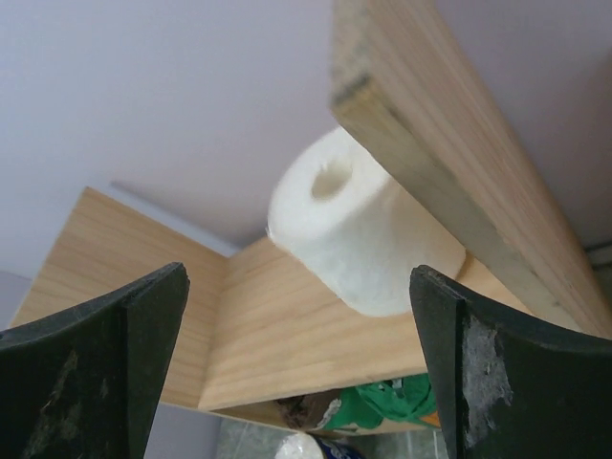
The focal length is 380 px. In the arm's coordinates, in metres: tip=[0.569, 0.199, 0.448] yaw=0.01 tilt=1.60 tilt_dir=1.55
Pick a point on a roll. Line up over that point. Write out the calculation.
Roll: pixel (340, 214)
Where the gripper would land: (477, 373)
Offset right in the picture ~ -0.014 m
Offset up in the picture ~ 0.069 m
Picture right, in the arm's axes = (cos(yaw), sin(yaw)) = (cos(0.01), sin(0.01)) = (1.000, 0.010)
Picture up, in the arm's axes = (-sin(yaw), cos(yaw)) = (-0.010, 1.000)
Move = offset right * picture right + offset up * picture up = -0.014 * (1.000, 0.010) + 0.069 * (-0.010, 1.000) = (-0.015, 0.069) m
Goal = tip + move = (0.569, 0.199) + (-0.015, 0.069) = (0.554, 0.268) m
Distance to move = sqrt((-0.015)**2 + 0.069**2) = 0.071 m
Lined up to begin with (within 0.02 m)? 0.071 >= 0.02, so no
